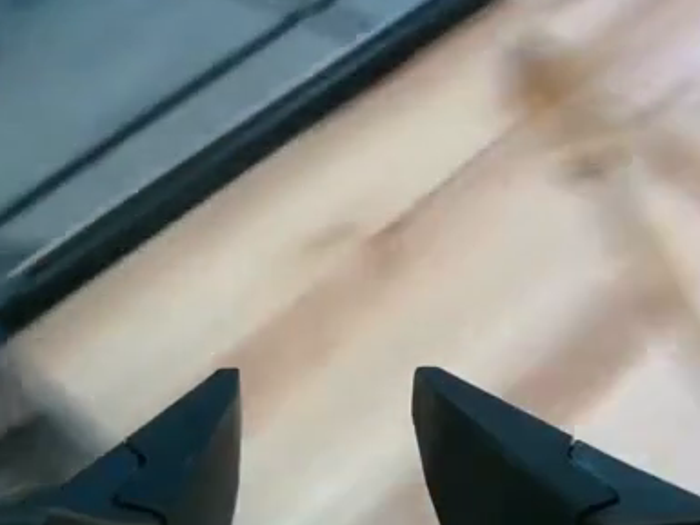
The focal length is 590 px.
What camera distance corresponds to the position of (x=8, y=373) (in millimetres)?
289

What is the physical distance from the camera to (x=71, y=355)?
0.963ft

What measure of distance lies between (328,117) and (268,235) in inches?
4.15

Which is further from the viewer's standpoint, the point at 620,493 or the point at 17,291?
the point at 17,291

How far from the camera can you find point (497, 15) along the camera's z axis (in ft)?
1.459

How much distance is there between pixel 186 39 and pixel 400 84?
1.755m

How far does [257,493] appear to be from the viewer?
0.241 metres

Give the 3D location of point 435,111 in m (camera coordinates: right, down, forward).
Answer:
(0.052, -0.095, 0.386)

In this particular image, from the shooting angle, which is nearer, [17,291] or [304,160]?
[17,291]

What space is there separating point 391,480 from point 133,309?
16.4cm

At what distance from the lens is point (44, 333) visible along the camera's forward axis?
304 mm

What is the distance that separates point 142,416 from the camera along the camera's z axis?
10.54 inches

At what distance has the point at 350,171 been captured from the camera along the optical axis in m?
0.359

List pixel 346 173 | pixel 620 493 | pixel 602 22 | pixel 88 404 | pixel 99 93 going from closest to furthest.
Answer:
pixel 620 493 → pixel 88 404 → pixel 346 173 → pixel 602 22 → pixel 99 93

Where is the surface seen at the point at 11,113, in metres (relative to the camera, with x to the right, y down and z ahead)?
(-1.085, -0.482, 1.789)

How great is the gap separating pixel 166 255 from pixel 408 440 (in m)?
0.173

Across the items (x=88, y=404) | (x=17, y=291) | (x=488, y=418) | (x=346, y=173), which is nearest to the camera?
(x=488, y=418)

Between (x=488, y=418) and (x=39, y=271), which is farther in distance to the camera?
(x=39, y=271)

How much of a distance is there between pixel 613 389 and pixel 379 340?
100mm

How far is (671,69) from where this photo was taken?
1.259 feet

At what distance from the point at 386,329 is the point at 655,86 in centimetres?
22.9

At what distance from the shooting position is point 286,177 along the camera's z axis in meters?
0.362

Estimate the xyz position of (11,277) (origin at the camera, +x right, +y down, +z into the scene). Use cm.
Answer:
(-18.9, 0.8, 30.8)
